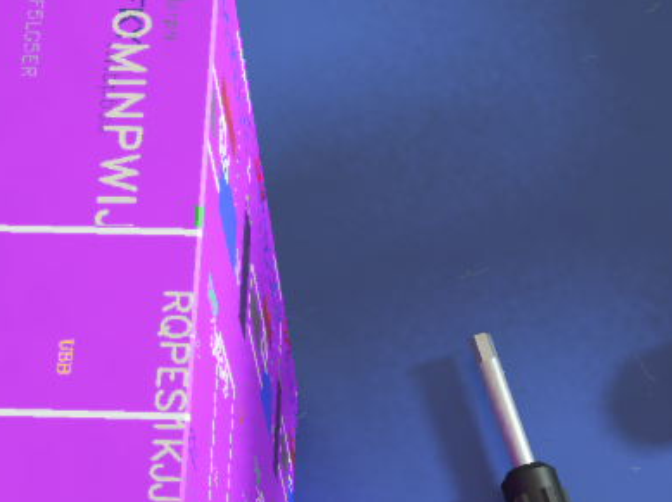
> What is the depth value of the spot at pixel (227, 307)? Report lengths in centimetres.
38.1
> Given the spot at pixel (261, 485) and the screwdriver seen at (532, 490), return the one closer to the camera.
spot at pixel (261, 485)
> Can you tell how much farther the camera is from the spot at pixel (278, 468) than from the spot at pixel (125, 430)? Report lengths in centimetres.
22.2
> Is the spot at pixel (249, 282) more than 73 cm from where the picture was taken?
No.
